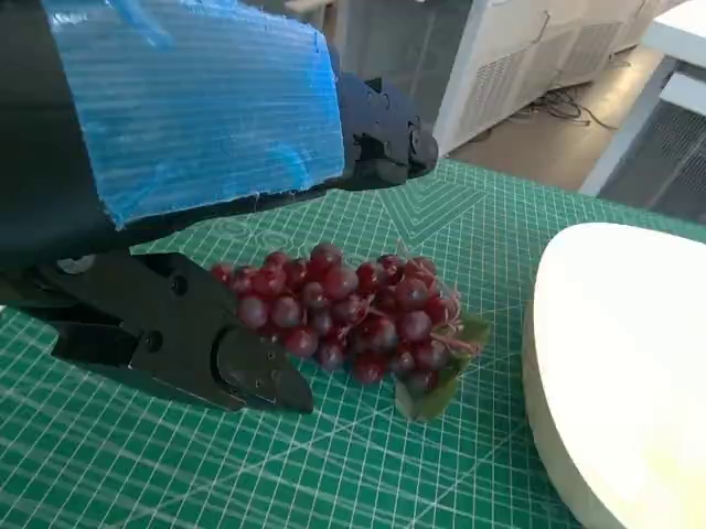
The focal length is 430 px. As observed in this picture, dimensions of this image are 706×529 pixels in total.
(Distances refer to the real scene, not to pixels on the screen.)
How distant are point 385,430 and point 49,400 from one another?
0.560 feet

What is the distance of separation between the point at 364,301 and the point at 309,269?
1.36 inches

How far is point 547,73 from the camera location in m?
2.231

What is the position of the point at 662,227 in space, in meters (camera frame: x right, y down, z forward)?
(0.295, -0.038, 0.406)

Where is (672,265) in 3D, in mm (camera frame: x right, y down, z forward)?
(221, -2, 295)

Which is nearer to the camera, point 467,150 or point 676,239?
point 676,239

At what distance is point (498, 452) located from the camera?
0.755 feet

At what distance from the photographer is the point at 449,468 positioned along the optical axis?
0.724 ft

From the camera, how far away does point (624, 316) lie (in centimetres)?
30.5

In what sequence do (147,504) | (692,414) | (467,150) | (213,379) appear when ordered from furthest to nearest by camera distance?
1. (467,150)
2. (692,414)
3. (147,504)
4. (213,379)

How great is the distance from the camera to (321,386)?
0.795 feet

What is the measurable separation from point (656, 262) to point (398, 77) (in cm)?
166.4

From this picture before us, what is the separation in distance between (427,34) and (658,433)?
1.665 metres

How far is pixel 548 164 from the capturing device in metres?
1.953

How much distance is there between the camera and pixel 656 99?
3.920ft

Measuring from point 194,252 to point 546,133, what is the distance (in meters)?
2.284

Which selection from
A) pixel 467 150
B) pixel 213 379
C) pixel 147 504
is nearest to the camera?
pixel 213 379

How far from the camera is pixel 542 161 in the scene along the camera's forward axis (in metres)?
1.969

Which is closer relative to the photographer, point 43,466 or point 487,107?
point 43,466

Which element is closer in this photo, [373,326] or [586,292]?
[373,326]

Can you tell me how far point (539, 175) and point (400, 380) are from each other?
1.873 metres

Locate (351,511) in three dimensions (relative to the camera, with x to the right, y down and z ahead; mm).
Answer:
(0, 113, 199)

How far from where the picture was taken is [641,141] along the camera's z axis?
1268 mm
